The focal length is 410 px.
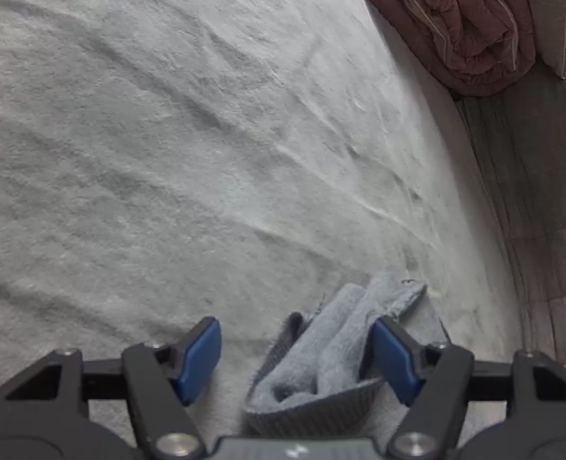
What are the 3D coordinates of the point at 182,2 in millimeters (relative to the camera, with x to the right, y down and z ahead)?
(-61, -136, 211)

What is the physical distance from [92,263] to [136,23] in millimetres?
127

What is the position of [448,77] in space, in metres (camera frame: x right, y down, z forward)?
(0.375, -0.350, 0.828)

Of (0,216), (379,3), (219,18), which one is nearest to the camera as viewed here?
(0,216)

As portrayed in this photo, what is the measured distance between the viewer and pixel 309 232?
0.245m

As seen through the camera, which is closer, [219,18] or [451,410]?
[451,410]

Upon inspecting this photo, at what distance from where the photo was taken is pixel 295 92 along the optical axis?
28.4cm

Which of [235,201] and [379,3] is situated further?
[379,3]

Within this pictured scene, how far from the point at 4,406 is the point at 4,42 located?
0.431 feet

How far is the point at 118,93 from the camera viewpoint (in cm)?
16.0

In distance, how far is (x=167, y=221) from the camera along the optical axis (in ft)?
0.542

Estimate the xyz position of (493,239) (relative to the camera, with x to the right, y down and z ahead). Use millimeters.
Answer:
(394, 19, 692)

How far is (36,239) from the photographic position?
0.116 meters

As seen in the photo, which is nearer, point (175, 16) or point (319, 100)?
point (175, 16)

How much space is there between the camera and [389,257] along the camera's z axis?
1.068 ft

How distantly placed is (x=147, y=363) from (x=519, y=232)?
876 millimetres

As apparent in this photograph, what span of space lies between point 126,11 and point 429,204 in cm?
38.5

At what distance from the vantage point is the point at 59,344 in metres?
0.113

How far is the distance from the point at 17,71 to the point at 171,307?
0.366 feet

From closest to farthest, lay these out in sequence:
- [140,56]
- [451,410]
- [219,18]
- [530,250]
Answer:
[451,410], [140,56], [219,18], [530,250]

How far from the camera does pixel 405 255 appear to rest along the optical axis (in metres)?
0.353

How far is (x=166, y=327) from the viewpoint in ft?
0.488

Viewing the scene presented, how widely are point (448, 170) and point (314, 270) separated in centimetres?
45.2
